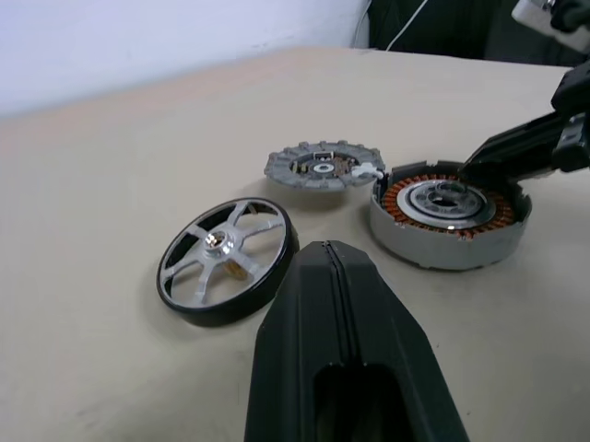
Prompt: How far does the spoked rotor at x=227, y=260 lie from the point of view of this shot (mm)? Reply in plain English.
Response: 189 millimetres or so.

Prompt: I want to know how far the spoked rotor at x=227, y=260 is from point x=243, y=310. Give it in mm. Reply in plain English.
Response: About 28 millimetres apart.

Prompt: Point x=465, y=216 nearer to the lens than point x=243, y=310?
Response: No

Prompt: How far does the camera sit from point x=546, y=170 (mm)? Reply in plain English.
Response: Estimated at 196 millimetres.

Prompt: Need to know if point x=469, y=164 is further from the camera than point x=128, y=366.
Response: Yes

Prompt: Where along the depth axis is point x=501, y=208, counting from the camera (mm)? Reply in plain English.
Response: That's 207 millimetres.

Prompt: How much distance separates the camera from point x=193, y=303 (mm)? Reply in plain English.
Response: Roughly 180 millimetres.

